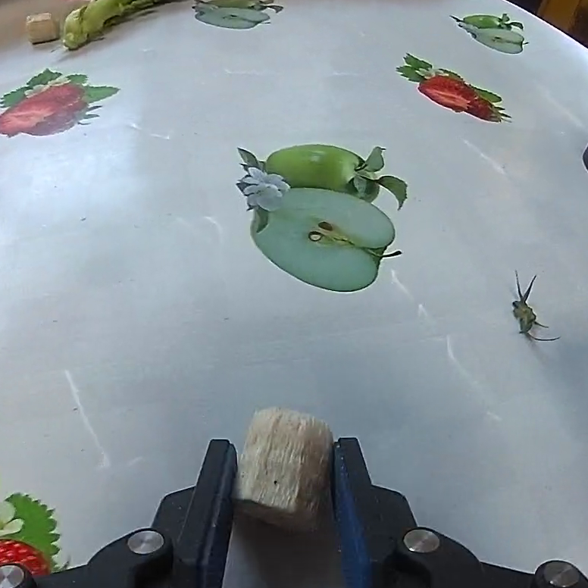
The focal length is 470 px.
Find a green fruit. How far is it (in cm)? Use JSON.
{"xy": [323, 237], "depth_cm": 18.4}
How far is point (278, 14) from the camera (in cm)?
32.7
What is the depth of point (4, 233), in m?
0.170
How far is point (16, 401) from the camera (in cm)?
13.3
